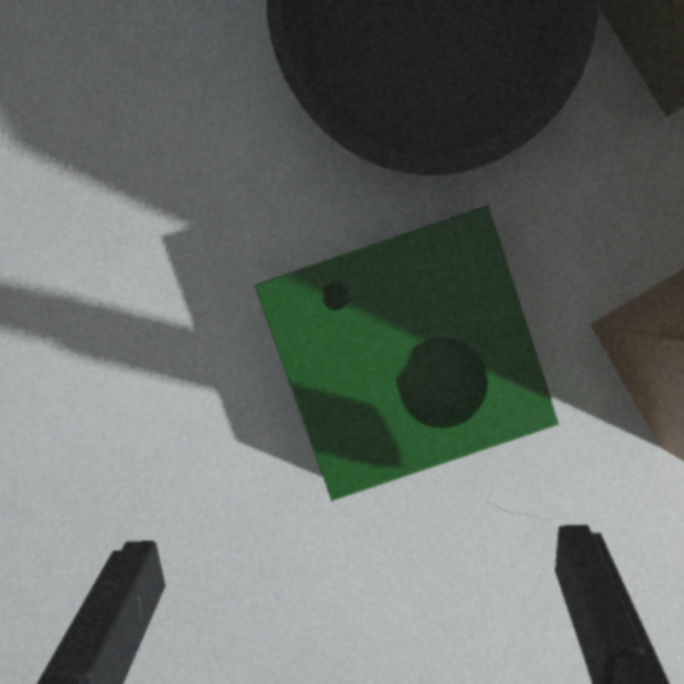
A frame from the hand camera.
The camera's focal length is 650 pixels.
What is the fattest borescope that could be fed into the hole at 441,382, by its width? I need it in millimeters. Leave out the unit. 24
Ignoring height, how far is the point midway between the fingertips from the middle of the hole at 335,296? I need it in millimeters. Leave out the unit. 59
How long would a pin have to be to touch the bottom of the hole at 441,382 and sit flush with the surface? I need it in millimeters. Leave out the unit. 11
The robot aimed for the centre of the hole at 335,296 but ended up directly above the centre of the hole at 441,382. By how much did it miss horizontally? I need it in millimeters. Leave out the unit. 36
